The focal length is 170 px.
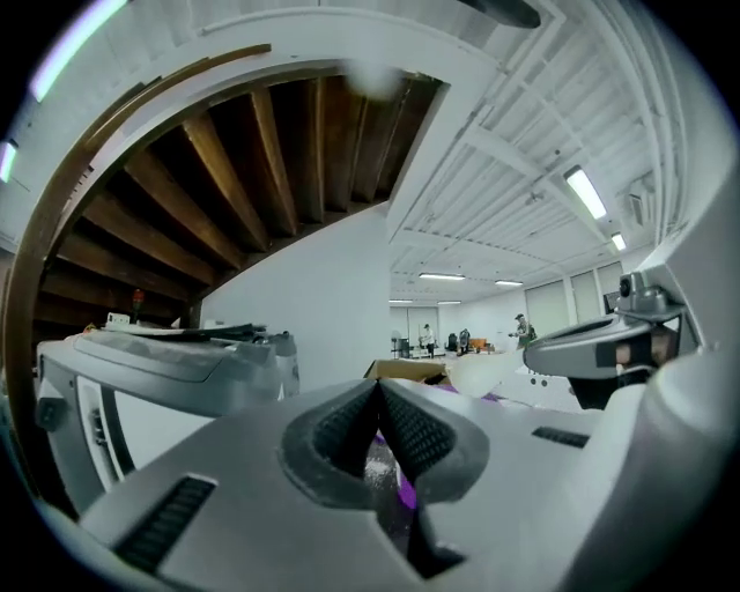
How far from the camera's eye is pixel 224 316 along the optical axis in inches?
47.93

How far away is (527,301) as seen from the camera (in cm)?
455.6

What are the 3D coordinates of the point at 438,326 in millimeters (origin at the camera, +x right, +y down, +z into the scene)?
(2195, 1081, 5646)

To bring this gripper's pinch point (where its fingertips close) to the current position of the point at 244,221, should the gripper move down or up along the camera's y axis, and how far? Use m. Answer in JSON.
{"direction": "up", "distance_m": 0.517}

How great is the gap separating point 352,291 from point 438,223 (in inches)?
66.98

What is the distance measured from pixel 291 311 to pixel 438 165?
1728 mm

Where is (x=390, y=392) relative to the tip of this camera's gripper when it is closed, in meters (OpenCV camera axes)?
(0.001, 0.002, -0.018)

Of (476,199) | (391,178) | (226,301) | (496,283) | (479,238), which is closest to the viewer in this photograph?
(226,301)

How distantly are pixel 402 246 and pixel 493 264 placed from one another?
7.787 ft

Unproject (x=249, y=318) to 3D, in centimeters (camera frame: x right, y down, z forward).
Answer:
(-104.9, 20.1, 128.2)

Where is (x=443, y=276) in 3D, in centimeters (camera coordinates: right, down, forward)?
(157.0, -40.3, 377.2)

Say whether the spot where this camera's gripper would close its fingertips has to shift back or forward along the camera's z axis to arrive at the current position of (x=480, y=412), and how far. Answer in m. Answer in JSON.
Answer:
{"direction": "back", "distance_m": 0.054}

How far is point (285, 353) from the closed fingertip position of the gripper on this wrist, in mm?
980

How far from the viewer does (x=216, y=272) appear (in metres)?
1.189

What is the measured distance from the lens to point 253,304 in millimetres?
1305

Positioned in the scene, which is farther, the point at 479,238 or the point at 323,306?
the point at 479,238

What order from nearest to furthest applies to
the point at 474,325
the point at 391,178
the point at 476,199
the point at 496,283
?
1. the point at 391,178
2. the point at 476,199
3. the point at 496,283
4. the point at 474,325

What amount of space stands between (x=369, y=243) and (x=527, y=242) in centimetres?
319.9

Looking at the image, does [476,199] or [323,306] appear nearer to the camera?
[323,306]

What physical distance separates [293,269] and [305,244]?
259mm

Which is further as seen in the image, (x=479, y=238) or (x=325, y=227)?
(x=479, y=238)

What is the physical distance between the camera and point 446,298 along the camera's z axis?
197.68 inches

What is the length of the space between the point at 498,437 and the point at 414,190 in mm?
1791

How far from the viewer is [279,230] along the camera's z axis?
51.25 inches

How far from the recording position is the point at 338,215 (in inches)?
61.37

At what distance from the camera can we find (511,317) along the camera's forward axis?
455.0 cm

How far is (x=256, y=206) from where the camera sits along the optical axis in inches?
38.55
